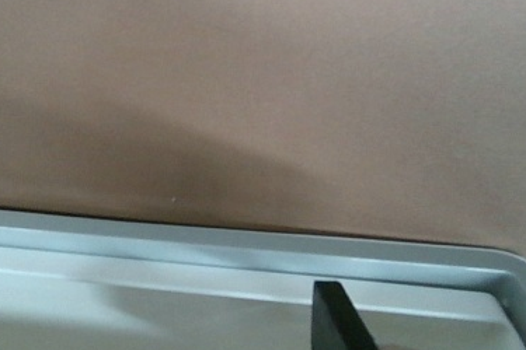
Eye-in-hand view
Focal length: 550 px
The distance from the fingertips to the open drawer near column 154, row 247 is 23 millimetres.
